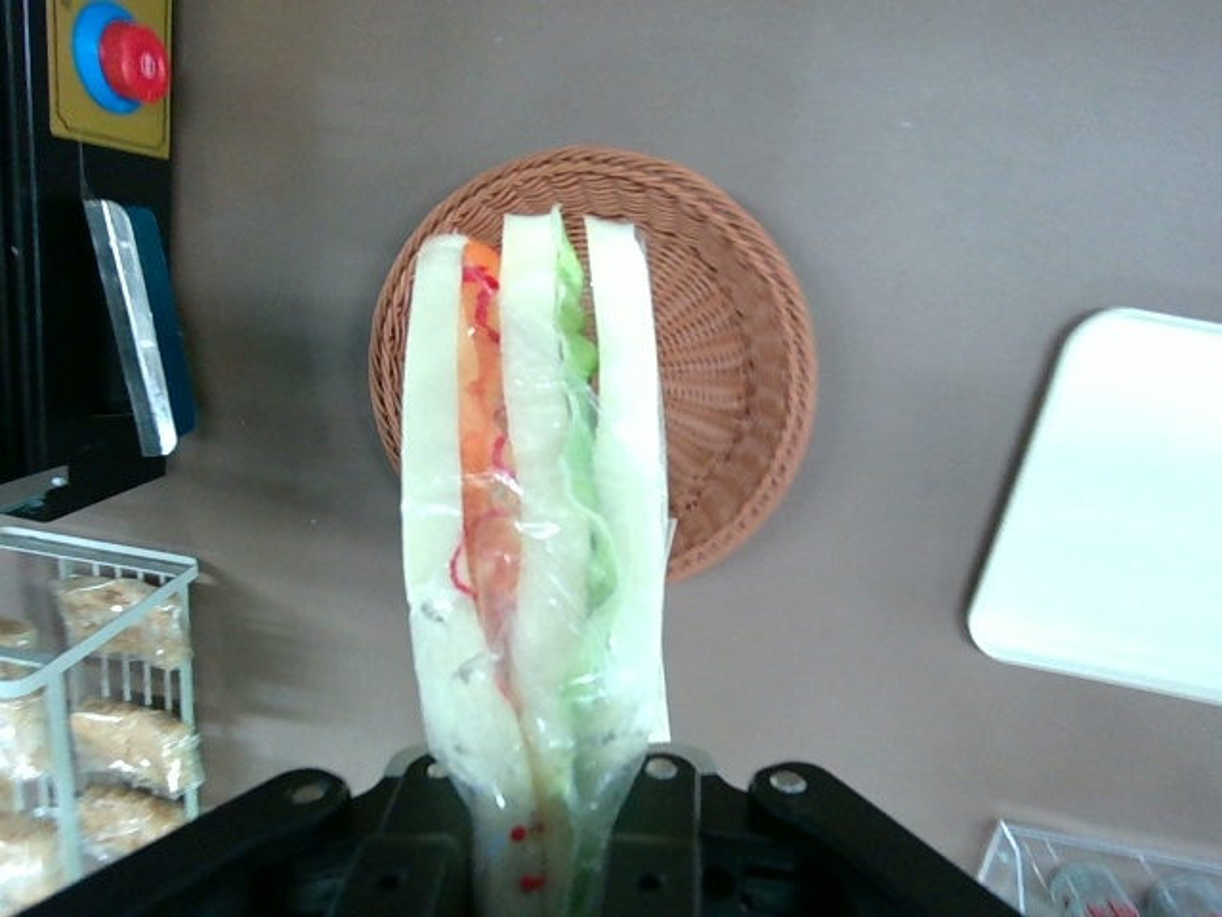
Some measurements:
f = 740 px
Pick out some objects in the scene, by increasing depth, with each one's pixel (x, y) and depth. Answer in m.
1. red emergency stop button: [134, 62], 0.429 m
2. black machine: [92, 362], 0.465 m
3. white wire basket: [63, 667], 0.483 m
4. round wicker basket: [736, 339], 0.506 m
5. white tray: [1104, 562], 0.538 m
6. plastic wrapped bread: [88, 604], 0.602 m
7. clear plastic container: [1039, 872], 0.612 m
8. plastic wrapped bread: [14, 633], 0.632 m
9. plastic wrapped bread: [151, 749], 0.633 m

